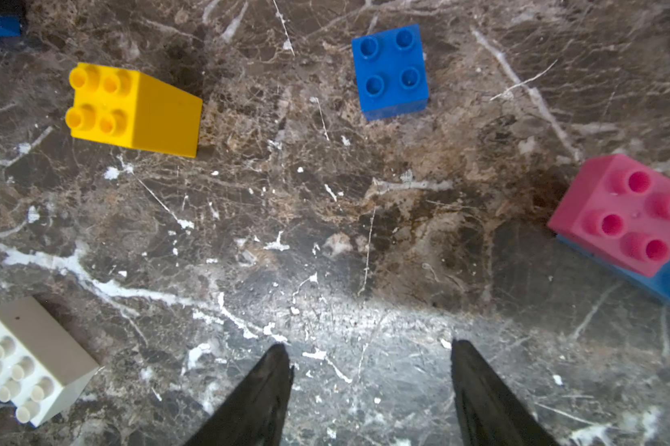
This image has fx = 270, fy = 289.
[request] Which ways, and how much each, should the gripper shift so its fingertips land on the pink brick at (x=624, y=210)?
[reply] Approximately 9.1 centimetres to the right, 4.1 centimetres up and 2.5 centimetres forward.
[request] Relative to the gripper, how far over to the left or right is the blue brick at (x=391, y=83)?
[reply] Something like 0.9 centimetres to the right.
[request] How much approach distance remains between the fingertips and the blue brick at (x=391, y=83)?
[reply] About 7.1 centimetres.
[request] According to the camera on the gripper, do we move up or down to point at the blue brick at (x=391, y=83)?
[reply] Move up in the image.
